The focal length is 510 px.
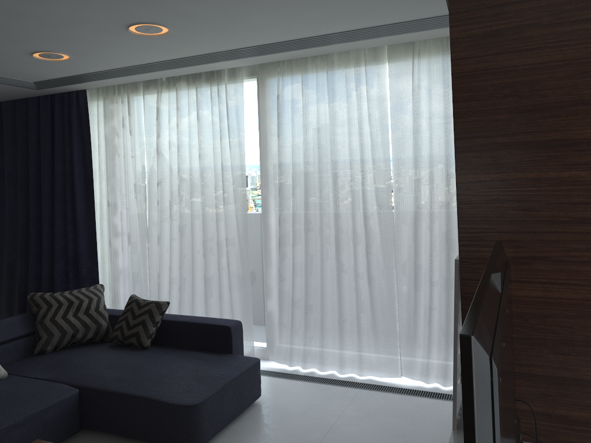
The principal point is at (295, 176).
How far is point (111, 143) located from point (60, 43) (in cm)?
171

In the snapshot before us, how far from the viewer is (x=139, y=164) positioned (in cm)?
496

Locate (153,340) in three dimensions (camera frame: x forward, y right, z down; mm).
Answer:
(4057, -1128, 1310)

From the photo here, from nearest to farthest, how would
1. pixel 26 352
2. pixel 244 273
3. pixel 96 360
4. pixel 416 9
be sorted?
pixel 416 9 < pixel 96 360 < pixel 26 352 < pixel 244 273

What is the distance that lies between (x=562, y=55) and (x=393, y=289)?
2.37 metres

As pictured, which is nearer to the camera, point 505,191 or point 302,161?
point 505,191

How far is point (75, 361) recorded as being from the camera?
360 cm

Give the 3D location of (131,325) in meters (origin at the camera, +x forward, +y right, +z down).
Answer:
(3.95, -1.27, 1.15)

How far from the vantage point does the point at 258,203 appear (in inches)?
178

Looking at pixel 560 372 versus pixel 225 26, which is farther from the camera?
pixel 225 26

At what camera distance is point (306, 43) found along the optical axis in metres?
3.69

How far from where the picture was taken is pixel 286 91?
426cm

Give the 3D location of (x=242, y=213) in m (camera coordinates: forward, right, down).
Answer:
(4.49, -0.47, 0.33)

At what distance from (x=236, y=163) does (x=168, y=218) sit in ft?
3.03

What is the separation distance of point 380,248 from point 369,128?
0.92 meters

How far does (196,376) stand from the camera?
10.8ft

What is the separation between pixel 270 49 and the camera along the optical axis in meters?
3.81

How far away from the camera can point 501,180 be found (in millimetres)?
2009

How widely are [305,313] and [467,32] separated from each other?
276 centimetres

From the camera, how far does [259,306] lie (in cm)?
453

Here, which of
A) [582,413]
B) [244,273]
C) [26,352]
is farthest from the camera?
[244,273]

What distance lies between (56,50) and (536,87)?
3.18 m

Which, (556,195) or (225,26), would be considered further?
(225,26)
